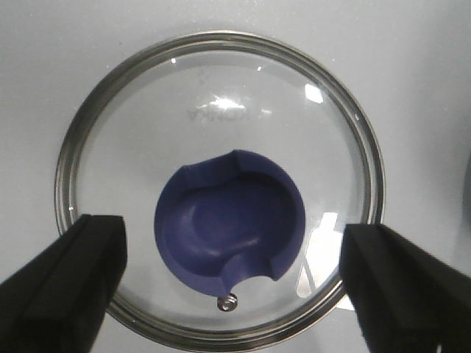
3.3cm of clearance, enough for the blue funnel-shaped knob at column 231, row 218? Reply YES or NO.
NO
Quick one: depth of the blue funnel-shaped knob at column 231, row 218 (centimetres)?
I'd say 15.4cm.
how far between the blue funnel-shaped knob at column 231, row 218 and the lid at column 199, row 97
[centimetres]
7.8cm
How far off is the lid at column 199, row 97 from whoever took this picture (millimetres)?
About 200mm.
